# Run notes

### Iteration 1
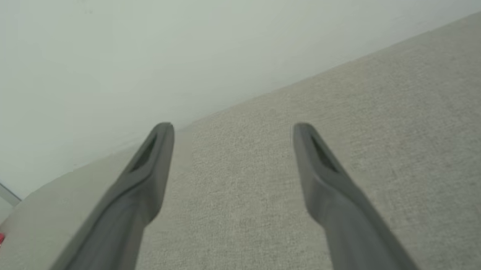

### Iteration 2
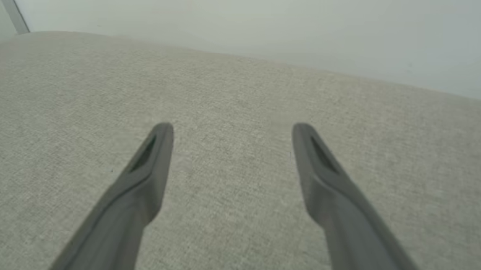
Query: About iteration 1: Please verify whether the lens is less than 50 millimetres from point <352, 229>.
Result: no
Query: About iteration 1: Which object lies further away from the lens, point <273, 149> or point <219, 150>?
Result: Of point <273, 149> and point <219, 150>, the one with the larger depth is point <219, 150>.
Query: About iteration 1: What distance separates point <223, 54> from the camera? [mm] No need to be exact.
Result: The distance between the lens and point <223, 54> is 619 millimetres.
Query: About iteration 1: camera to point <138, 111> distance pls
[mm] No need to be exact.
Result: The estimated depth of point <138, 111> from the camera is 733 millimetres.
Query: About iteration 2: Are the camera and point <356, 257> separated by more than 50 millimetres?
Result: yes
